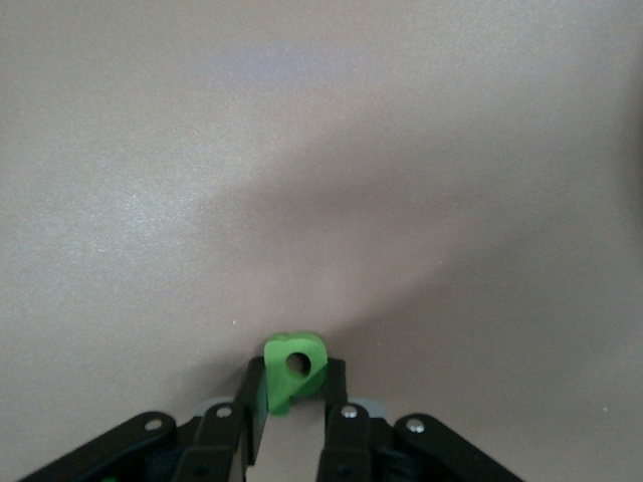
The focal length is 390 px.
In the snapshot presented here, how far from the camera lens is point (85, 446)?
10.1 centimetres

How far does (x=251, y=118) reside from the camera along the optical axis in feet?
0.479

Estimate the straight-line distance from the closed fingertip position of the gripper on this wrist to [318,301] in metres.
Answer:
0.038

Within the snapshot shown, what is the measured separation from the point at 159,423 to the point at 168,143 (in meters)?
0.097

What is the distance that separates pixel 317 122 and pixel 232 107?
0.032 meters

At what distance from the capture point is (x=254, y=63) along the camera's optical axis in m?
0.144

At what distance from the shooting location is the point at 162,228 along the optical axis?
15.0 cm

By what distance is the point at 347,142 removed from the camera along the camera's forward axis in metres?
0.148

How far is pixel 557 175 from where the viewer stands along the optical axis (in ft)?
0.502

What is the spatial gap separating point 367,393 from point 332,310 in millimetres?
38

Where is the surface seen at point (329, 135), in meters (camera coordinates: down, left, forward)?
(-0.041, -0.002, 0.148)

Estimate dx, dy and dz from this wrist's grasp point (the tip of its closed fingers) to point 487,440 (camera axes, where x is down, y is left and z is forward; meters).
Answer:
(0.025, -0.081, 0.002)

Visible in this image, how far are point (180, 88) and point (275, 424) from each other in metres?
0.138

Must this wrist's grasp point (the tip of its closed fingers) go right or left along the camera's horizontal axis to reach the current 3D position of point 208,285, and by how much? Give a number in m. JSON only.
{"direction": "left", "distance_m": 0.035}

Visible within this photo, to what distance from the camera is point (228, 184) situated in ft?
0.488

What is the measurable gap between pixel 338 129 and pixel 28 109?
115mm

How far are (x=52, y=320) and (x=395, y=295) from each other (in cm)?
13.6

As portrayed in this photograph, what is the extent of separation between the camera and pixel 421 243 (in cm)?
15.4

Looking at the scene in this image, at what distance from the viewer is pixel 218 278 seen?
0.153m

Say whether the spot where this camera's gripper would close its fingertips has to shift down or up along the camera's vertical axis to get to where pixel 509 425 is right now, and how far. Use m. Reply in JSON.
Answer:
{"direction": "down", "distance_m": 0.019}

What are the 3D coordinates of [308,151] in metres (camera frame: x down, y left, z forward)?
(-0.035, 0.006, 0.148)

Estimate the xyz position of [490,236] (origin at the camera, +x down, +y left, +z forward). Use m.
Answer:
(-0.002, -0.067, 0.155)
